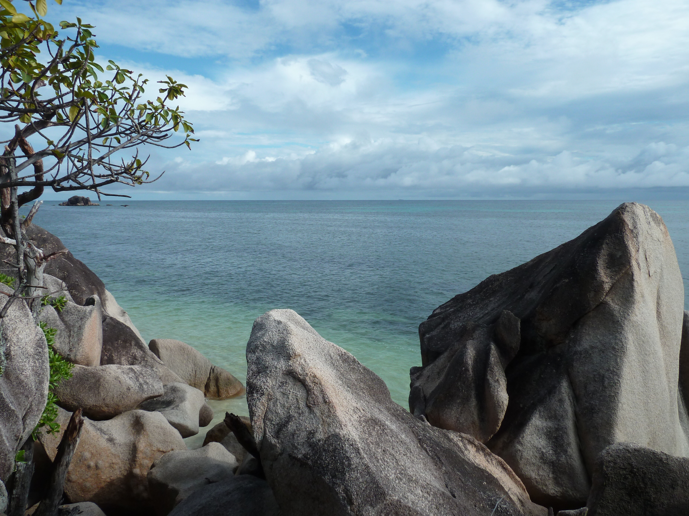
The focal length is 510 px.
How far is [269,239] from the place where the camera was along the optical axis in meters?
59.6

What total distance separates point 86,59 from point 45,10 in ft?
3.09

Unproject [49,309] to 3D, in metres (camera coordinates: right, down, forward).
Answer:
(-5.66, 0.98, 9.70)

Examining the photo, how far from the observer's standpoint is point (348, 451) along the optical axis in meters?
4.59

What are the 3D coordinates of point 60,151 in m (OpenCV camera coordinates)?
(-2.07, -0.78, 3.69)

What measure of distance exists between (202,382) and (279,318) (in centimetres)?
853

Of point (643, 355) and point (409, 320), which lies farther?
point (409, 320)

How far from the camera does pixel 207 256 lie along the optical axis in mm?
41831

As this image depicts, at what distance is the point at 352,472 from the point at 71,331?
7751 mm

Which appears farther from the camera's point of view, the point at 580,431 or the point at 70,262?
the point at 70,262

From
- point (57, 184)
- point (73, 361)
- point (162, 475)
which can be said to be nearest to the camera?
point (57, 184)

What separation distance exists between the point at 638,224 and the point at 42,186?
7130 mm

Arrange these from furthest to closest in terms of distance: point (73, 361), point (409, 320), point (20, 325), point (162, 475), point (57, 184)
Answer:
point (409, 320) > point (73, 361) > point (162, 475) > point (20, 325) > point (57, 184)

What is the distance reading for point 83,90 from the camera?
170 inches

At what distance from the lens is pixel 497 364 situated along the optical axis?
23.9 ft

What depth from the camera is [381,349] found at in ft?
58.3

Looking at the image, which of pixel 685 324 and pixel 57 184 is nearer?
pixel 57 184

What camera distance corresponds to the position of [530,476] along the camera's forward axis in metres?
6.80

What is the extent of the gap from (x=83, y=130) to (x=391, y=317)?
18313 mm

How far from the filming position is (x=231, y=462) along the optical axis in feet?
24.9

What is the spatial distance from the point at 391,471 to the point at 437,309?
5.61 metres

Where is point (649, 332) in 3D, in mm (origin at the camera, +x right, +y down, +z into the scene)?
(4192, 1020, 7017)

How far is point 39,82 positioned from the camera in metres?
4.56
